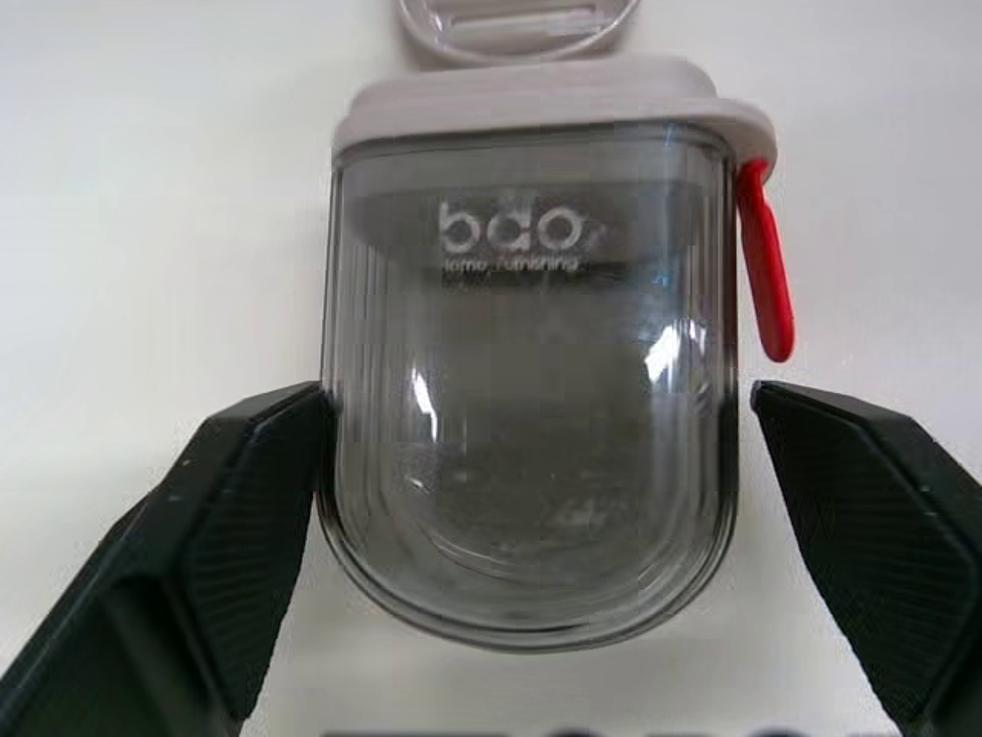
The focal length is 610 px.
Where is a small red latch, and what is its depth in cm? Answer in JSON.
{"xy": [761, 238], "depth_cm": 9.9}
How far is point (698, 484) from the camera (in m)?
0.087
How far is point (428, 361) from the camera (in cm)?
9.3
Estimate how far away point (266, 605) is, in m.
0.072
